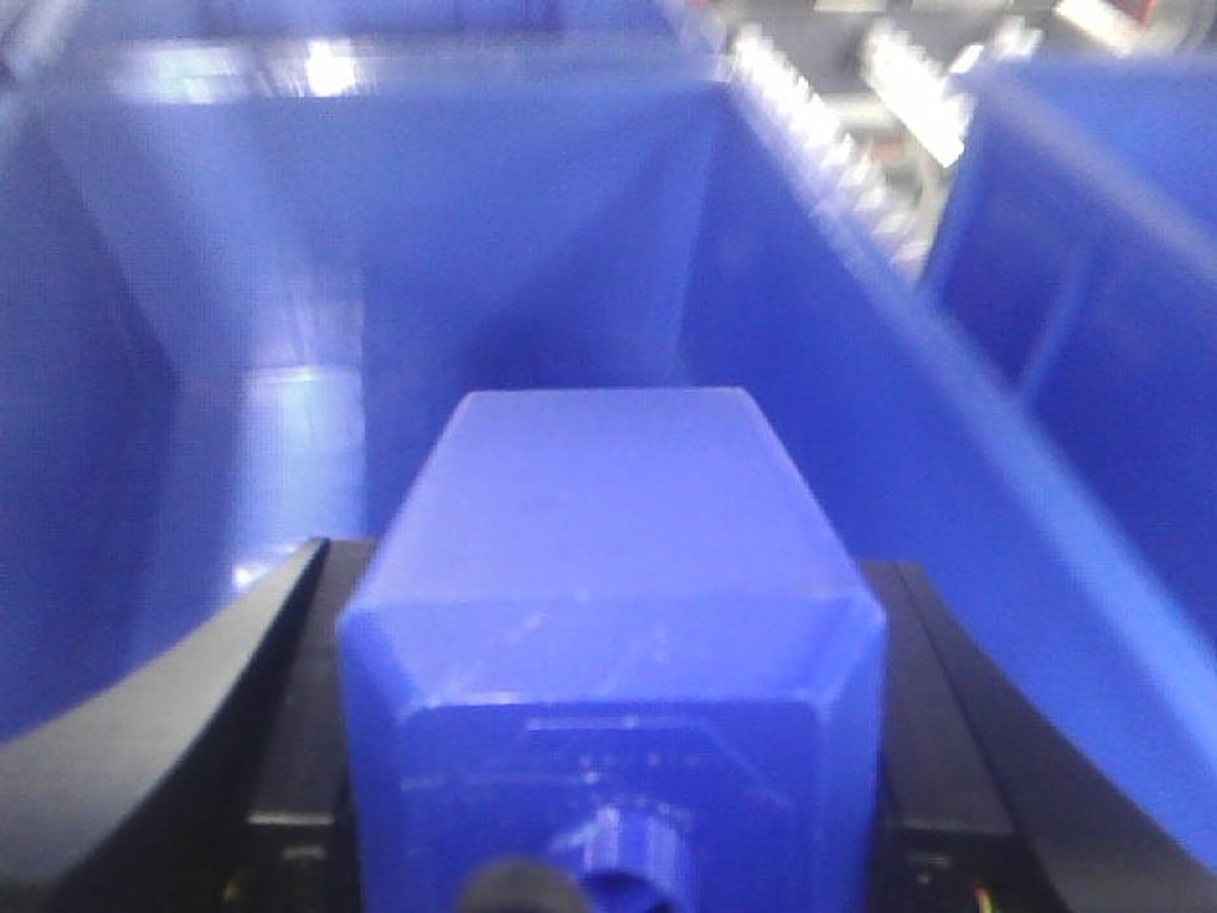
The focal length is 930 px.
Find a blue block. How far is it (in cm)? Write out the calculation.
Position in the image: (611, 636)
Edge pixels: (341, 651), (881, 651)
Size in pixels = 881 − 341 = 540 px
Physical size ≈ 4.3 cm
Depth = focal length × physical size / size in pixels = 930 × 4.3 / 540 = 7.4 cm
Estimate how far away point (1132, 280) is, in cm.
39.3
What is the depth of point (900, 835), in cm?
7.3
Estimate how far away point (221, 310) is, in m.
0.49
